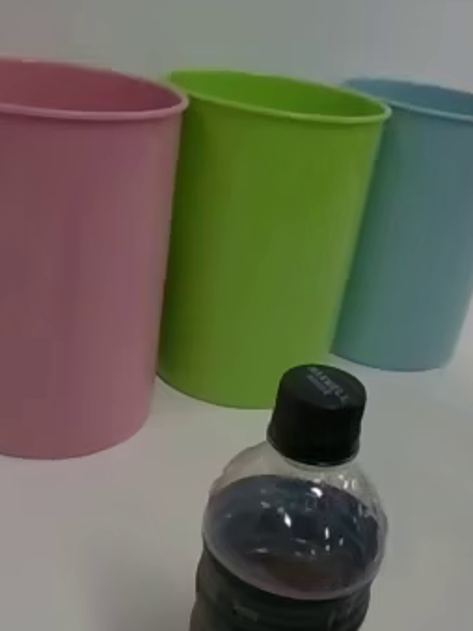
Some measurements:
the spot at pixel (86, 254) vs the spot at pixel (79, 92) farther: the spot at pixel (79, 92)
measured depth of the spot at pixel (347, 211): 52.8 cm
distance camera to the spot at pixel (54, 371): 45.9 cm
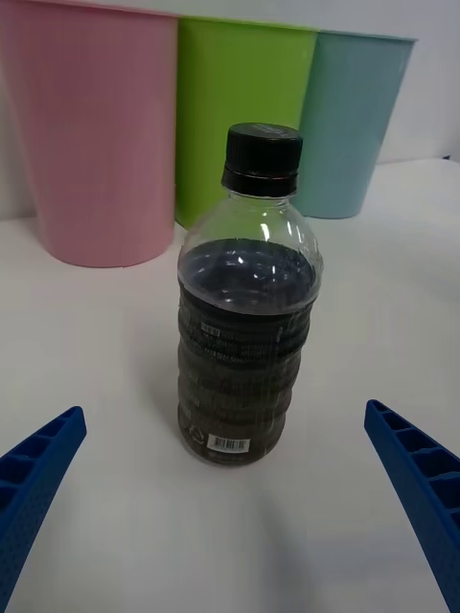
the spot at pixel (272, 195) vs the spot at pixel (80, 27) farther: the spot at pixel (80, 27)
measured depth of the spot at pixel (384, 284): 40.9 cm
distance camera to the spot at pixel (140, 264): 41.4 cm
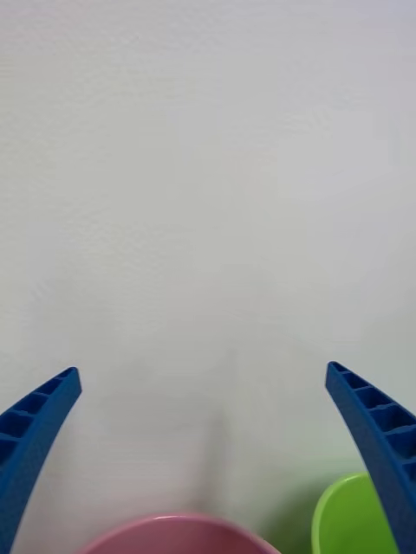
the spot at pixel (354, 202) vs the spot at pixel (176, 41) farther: the spot at pixel (354, 202)
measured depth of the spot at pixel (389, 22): 20.3 cm
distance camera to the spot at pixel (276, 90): 19.2 cm
